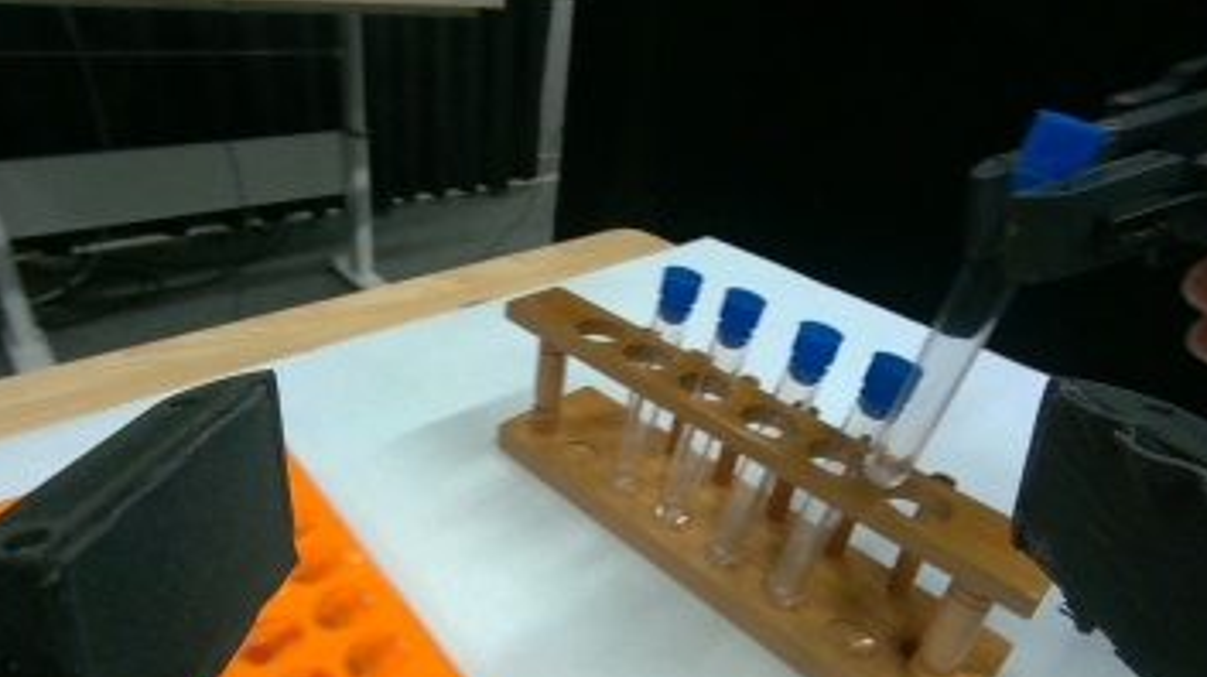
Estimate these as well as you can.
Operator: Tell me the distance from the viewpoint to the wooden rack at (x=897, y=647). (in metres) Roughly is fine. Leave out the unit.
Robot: 0.29
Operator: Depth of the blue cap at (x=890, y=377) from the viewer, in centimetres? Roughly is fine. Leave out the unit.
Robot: 25
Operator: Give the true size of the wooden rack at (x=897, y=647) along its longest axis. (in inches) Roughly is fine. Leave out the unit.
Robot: 10
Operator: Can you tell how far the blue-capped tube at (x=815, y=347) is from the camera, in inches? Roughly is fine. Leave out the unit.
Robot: 10
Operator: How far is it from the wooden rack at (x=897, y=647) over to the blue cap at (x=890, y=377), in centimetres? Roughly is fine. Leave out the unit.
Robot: 11
